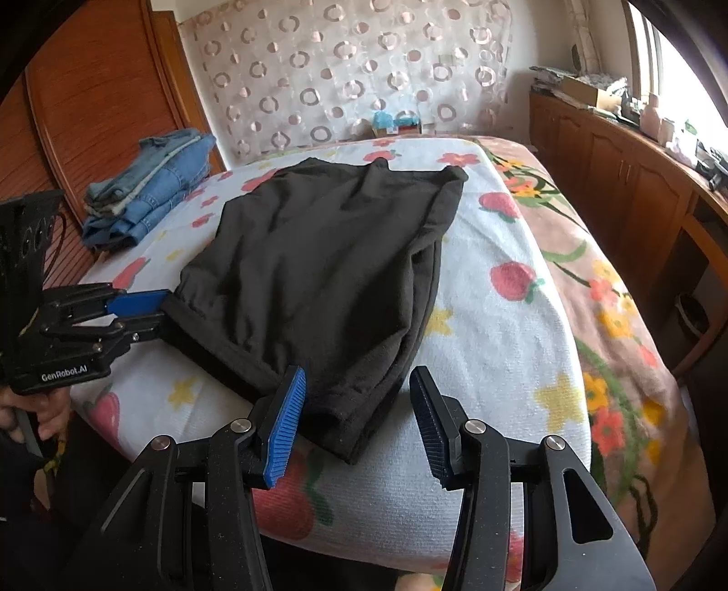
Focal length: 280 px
> Estimate depth: the spot at pixel (280, 250). [cm]
It's 19.2 cm away.
> Estimate depth: the spot at pixel (463, 475). [cm]
It's 6.2 cm away.
> Estimate depth: the spot at pixel (548, 373). [cm]
It's 11.2 cm away.
> Estimate depth: the spot at pixel (135, 345). [cm]
It's 18.3 cm away.
> Estimate depth: the spot at pixel (270, 83). [cm]
It's 153.1 cm away.
